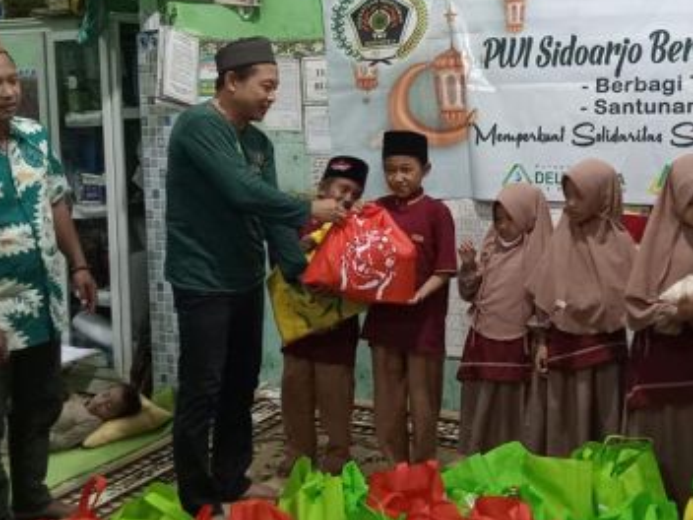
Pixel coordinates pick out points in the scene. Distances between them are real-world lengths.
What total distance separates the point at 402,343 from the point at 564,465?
2.96 feet

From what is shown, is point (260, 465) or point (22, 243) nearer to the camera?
point (22, 243)

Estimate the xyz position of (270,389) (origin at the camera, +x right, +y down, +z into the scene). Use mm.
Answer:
(-322, 556, 4609)

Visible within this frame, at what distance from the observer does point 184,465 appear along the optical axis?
3026 millimetres

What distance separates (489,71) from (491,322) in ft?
4.17

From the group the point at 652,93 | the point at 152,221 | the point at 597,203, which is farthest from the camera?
the point at 152,221

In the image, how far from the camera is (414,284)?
3107 mm

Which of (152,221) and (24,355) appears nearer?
(24,355)

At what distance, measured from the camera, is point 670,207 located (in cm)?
264

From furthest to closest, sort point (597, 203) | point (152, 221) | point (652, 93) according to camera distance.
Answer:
point (152, 221)
point (652, 93)
point (597, 203)

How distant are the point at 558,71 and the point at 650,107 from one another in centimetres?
37

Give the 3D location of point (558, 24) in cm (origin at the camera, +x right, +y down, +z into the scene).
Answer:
(76, -84, 373)

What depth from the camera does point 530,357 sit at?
3.00 meters

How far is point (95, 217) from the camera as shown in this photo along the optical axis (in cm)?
466

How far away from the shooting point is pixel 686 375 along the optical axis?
2579 millimetres

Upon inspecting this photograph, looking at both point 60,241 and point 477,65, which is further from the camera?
point 477,65

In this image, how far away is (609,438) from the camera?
2.53m

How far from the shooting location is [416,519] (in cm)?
229

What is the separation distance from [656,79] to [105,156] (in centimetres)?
230

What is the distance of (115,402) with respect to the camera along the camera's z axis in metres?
4.07

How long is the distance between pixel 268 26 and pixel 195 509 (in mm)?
2153

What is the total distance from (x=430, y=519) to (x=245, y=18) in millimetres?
2736

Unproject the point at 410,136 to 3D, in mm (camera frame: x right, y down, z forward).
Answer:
(195, -372, 3189)
